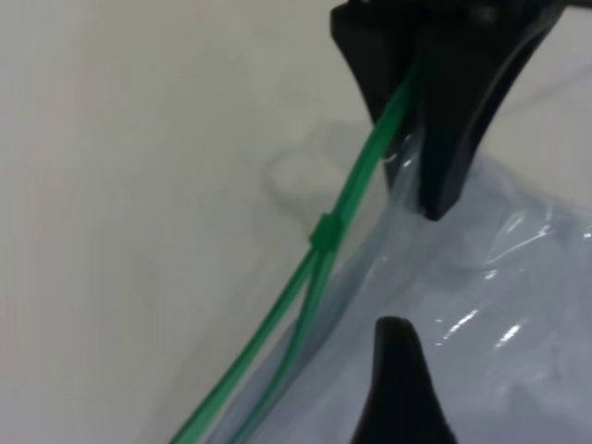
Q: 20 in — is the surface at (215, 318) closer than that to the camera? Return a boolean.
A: true
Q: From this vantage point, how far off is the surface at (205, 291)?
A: 13.3 in
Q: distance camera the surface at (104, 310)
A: 13.7 in
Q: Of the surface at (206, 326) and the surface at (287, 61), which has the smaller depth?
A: the surface at (206, 326)
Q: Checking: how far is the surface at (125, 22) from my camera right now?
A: 16.9 in
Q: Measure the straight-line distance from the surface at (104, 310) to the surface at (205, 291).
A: 2.6 in
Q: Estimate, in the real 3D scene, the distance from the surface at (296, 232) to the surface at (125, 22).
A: 8.8 in
